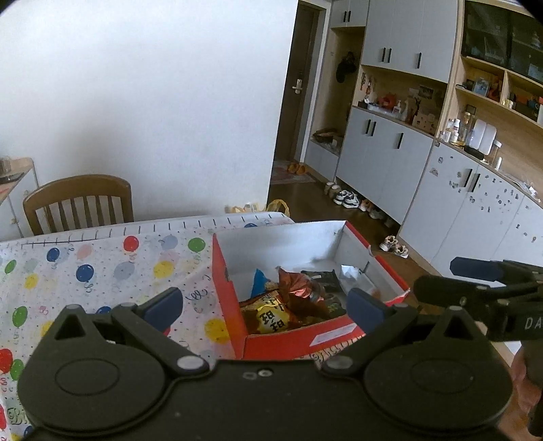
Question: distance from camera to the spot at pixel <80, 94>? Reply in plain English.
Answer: About 74.3 cm.

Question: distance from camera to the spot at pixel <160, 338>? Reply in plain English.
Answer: About 7.0 cm.

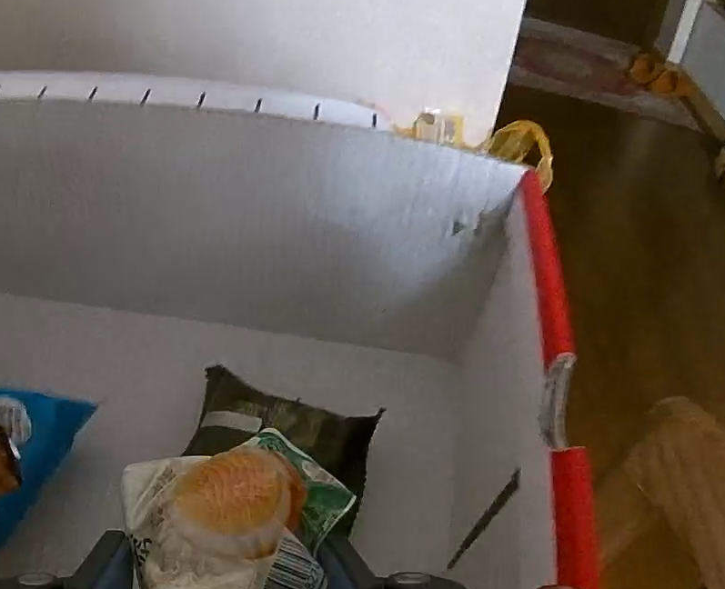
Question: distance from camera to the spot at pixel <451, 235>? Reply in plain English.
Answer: About 25.6 cm.

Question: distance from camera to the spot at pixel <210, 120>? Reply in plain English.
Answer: About 23.0 cm.

